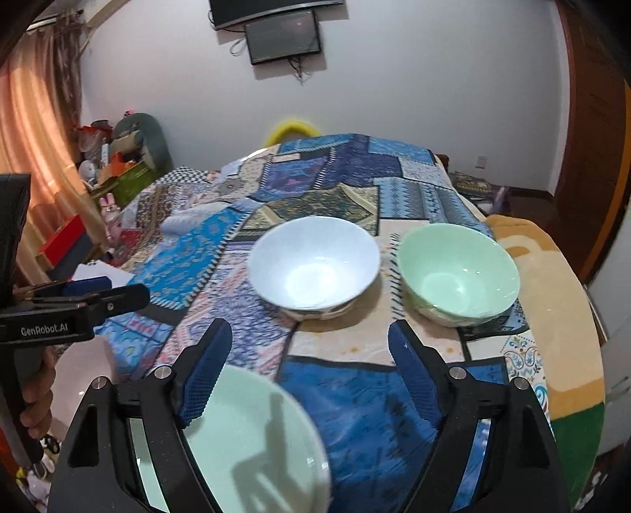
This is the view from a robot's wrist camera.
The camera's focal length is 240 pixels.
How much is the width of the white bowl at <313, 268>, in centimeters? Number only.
13.8
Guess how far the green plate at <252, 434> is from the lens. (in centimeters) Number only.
15.2
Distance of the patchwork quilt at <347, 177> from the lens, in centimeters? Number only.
51.0
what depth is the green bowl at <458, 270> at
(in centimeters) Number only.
25.6
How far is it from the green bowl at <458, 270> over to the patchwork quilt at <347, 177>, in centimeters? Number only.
33.5
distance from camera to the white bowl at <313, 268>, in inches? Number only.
12.0
